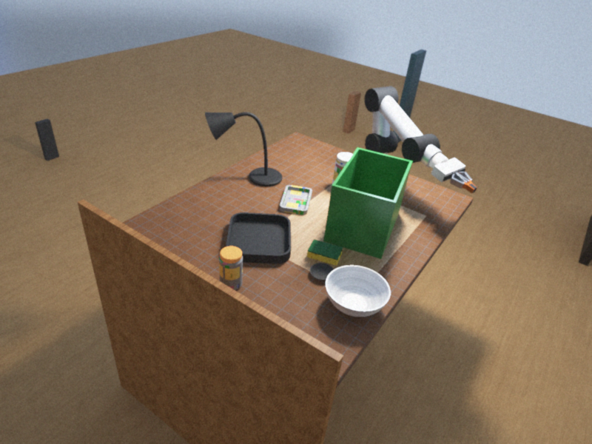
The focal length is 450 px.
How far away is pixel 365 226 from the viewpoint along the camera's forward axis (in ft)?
4.622

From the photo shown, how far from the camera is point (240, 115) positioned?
5.331 ft

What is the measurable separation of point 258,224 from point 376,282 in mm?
469

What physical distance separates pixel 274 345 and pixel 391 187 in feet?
2.669

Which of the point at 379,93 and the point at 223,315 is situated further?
the point at 379,93

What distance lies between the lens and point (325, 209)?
166.2cm

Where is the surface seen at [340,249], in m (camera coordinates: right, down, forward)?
(0.141, 0.089, 1.428)

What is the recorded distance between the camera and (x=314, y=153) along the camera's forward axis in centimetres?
202.8

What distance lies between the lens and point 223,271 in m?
1.236

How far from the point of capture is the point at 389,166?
5.225ft

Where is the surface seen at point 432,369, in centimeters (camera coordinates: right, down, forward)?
(63.0, 68.1, 206.5)

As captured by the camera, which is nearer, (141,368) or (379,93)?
(141,368)

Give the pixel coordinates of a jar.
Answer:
[231,267]

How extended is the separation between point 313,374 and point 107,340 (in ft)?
4.517

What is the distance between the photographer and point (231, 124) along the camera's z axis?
5.322ft

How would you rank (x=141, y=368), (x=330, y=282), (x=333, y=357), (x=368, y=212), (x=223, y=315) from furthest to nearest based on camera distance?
(x=141, y=368) > (x=368, y=212) > (x=330, y=282) > (x=223, y=315) > (x=333, y=357)

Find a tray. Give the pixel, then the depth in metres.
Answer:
[296,200], 1.692 metres

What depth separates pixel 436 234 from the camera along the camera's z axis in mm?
1595

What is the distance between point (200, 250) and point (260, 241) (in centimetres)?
19.7

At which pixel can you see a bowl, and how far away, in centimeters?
[357,290], 131.4 centimeters
